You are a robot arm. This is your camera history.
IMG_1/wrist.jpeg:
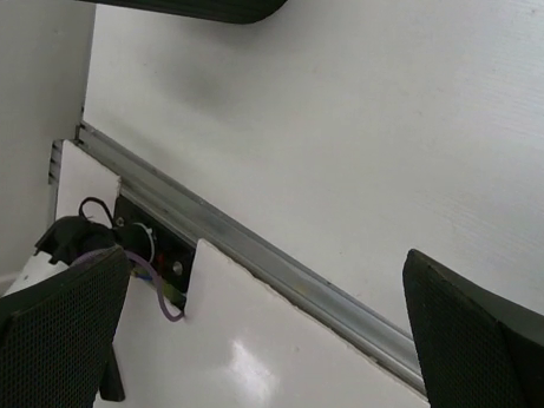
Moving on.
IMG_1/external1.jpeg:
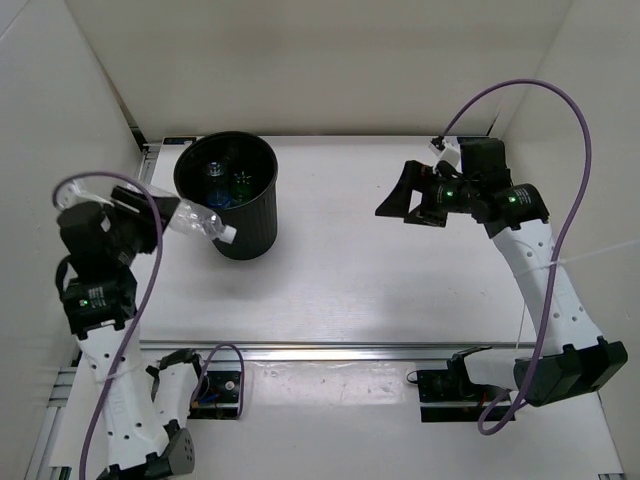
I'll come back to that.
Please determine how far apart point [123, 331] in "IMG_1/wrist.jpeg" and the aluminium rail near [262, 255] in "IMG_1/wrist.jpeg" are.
37.3 cm
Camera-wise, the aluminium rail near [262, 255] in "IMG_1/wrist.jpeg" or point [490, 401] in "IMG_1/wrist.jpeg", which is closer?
point [490, 401] in "IMG_1/wrist.jpeg"
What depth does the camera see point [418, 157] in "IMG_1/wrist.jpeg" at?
41.2 cm
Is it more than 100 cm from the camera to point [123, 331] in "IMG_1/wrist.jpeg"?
no
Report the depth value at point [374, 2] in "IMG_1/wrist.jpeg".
42.3 cm
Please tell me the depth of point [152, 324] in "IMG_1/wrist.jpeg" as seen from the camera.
72.8 cm
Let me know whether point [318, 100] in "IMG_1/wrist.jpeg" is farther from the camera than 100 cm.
no
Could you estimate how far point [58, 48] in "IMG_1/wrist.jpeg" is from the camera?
80.9 cm
